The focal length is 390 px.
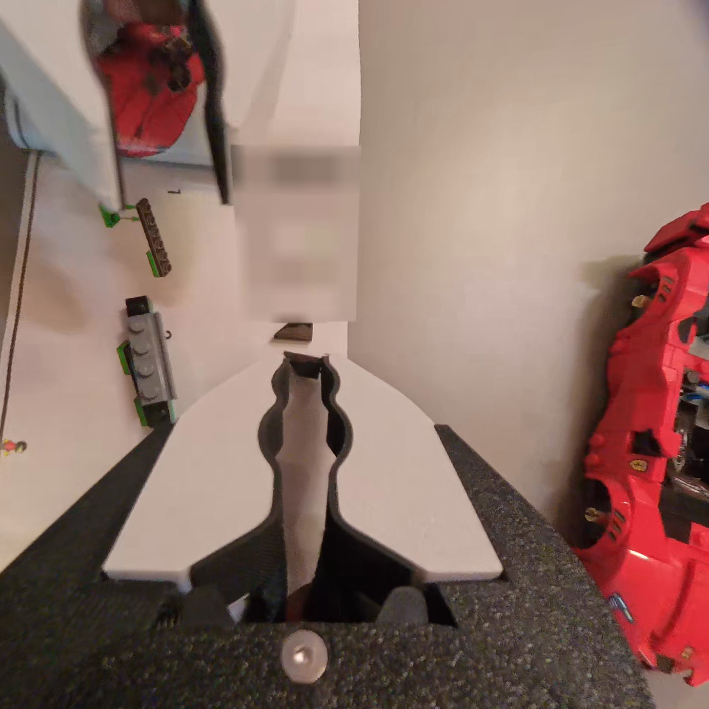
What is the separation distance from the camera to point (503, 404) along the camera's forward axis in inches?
6.49

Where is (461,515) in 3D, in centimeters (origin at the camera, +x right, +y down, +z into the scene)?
(1.9, 3.1, 7.4)

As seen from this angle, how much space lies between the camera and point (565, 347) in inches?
6.96

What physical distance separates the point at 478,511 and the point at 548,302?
0.130 m

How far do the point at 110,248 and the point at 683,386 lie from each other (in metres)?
0.224

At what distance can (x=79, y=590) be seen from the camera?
0.053m

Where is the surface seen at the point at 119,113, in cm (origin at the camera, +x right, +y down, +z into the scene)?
(-8.6, -8.6, 14.1)

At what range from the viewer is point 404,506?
0.243 feet

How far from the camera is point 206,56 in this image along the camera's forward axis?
102 millimetres

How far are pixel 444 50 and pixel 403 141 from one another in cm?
5.4

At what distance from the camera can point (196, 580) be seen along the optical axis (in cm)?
5.8

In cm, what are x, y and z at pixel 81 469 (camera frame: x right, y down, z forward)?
(-9.7, 4.1, 12.6)

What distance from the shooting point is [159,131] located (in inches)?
5.67

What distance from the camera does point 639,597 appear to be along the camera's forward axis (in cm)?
13.1

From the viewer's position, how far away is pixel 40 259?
140 mm
